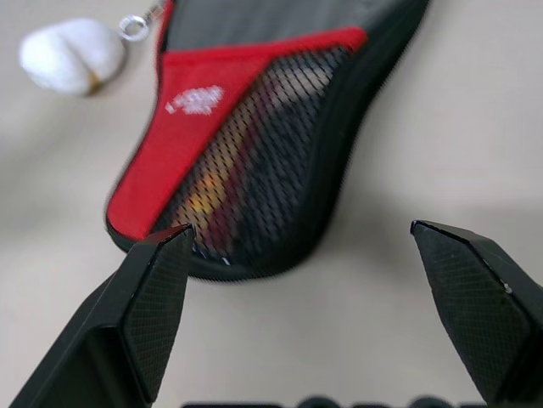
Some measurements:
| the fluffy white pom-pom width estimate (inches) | 2.6 |
